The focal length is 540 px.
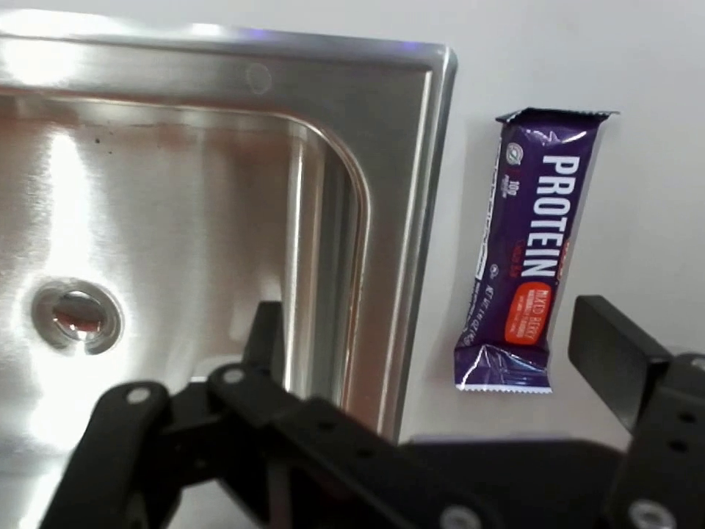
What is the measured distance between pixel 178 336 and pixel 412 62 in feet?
0.905

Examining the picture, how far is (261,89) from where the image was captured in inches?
9.40

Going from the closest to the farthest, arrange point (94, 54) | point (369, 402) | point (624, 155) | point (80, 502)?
point (80, 502)
point (94, 54)
point (624, 155)
point (369, 402)

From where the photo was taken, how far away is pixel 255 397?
0.343 ft

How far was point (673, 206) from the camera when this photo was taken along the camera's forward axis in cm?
26.4

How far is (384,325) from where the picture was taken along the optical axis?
28.9 cm

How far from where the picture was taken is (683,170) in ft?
0.844

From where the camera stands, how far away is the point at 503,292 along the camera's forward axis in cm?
26.4

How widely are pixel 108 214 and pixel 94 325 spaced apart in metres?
0.093

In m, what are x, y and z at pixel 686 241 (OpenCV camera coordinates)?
(0.163, -0.011, 0.271)

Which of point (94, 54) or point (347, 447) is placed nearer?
point (347, 447)

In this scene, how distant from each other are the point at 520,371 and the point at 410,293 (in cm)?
6.9

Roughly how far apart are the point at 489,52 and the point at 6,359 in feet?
1.366

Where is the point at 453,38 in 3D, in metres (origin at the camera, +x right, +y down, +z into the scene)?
(0.044, -0.099, 0.236)

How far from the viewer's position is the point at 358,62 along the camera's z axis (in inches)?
9.28

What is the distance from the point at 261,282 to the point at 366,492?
0.323 meters

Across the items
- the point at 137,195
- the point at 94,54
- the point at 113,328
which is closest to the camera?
the point at 94,54

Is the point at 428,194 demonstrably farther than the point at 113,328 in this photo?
No

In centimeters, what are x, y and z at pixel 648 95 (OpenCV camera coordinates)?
(13.1, -7.5, 24.4)

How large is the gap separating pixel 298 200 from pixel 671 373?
27.6 cm

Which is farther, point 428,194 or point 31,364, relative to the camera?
point 31,364

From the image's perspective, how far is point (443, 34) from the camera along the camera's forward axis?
0.236m

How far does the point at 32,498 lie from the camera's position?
1.343 feet
